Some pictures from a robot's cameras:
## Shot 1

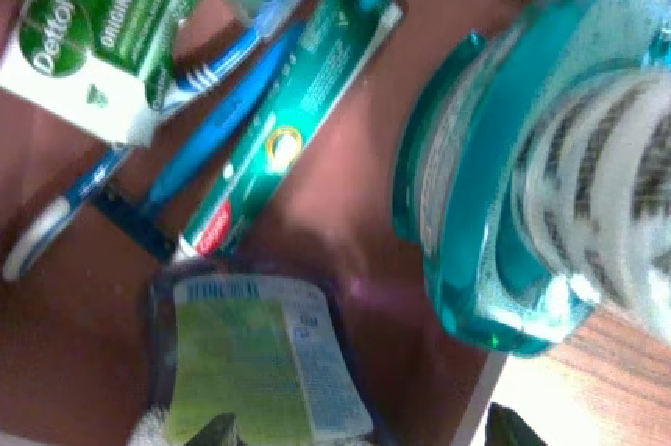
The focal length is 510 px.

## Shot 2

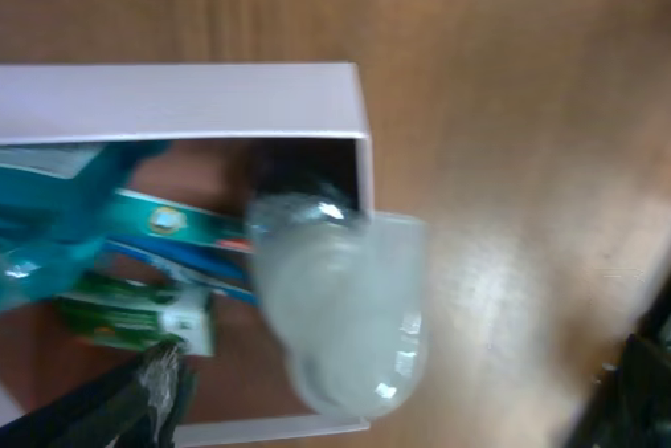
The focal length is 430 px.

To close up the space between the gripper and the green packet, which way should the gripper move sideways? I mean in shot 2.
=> Left
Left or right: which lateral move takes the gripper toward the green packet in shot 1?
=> Left
